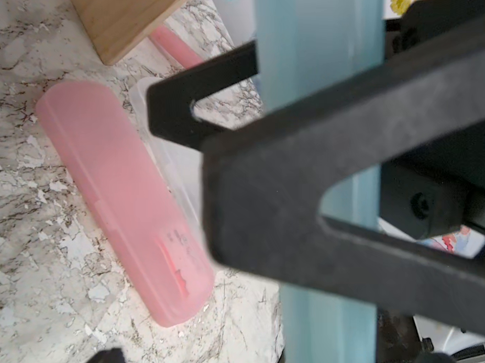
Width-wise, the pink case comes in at 75 millimeters.
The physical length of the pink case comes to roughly 220 millimeters.
